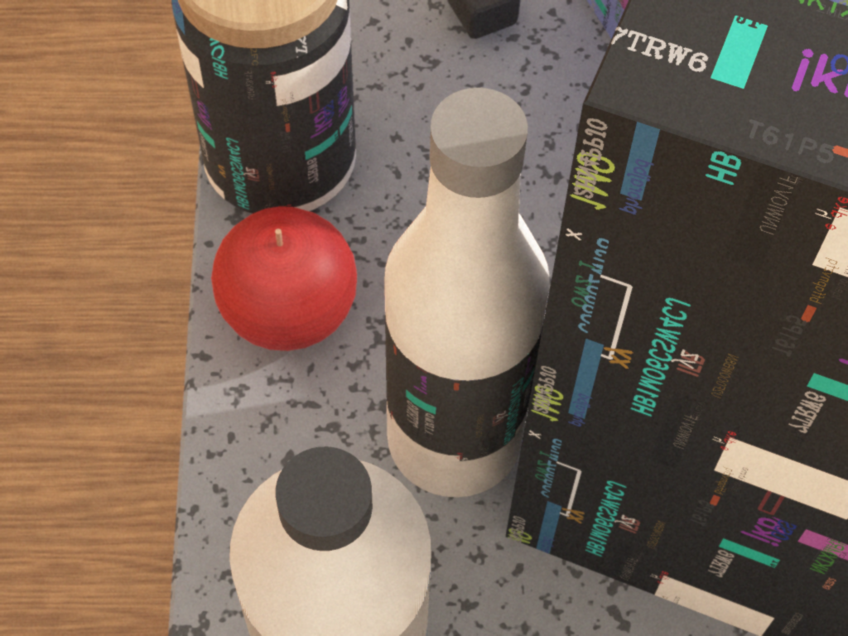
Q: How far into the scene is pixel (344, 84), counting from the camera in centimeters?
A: 65.4
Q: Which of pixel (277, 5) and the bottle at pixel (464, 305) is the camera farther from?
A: pixel (277, 5)
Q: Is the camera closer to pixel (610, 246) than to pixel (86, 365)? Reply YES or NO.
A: YES
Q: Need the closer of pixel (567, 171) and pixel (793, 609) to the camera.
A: pixel (793, 609)
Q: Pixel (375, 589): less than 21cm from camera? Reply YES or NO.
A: NO
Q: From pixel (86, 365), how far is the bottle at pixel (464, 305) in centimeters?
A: 117.1
